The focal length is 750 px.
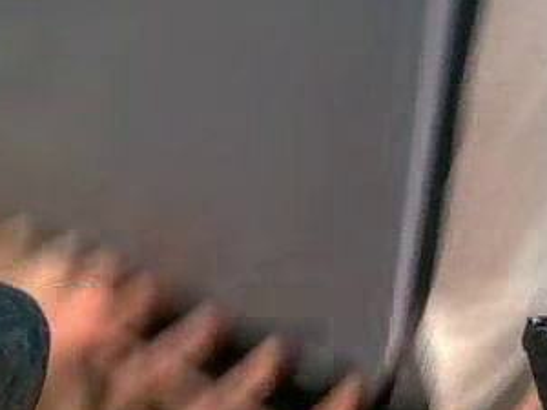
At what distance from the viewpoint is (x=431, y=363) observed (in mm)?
321

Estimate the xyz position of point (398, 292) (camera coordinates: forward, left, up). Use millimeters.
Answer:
(324, -54, -39)

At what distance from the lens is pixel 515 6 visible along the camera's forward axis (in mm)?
251

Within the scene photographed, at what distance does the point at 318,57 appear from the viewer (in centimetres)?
29.8

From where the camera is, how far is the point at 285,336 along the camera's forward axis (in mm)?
379

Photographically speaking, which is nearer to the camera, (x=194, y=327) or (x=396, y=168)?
(x=396, y=168)

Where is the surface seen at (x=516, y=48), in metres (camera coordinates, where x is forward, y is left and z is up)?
(0.257, -0.081, 0.052)

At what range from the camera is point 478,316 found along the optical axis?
30.9cm

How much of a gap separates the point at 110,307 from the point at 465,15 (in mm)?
243

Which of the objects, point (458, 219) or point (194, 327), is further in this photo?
point (194, 327)

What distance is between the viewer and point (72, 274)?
16.76 inches

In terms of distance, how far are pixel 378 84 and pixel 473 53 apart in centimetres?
3.7

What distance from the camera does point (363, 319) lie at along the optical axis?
341mm

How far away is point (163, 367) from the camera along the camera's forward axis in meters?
0.367

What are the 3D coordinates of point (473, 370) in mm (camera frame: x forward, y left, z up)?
(312, -83, -70)

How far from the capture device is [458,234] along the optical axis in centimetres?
29.9

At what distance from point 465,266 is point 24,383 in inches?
9.52

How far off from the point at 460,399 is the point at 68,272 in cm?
23.5

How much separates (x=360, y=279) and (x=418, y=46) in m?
0.111

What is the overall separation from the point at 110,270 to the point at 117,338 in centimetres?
6.5

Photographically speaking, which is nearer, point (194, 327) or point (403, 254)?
point (403, 254)
